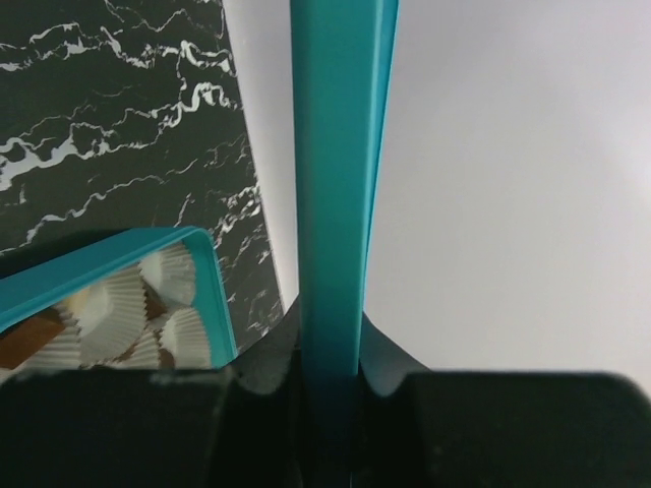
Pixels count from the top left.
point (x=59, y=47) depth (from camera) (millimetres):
253
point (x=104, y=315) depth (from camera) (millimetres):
251
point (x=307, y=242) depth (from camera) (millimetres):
69
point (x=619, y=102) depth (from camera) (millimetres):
431
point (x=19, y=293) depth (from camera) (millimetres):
190
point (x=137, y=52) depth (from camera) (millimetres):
320
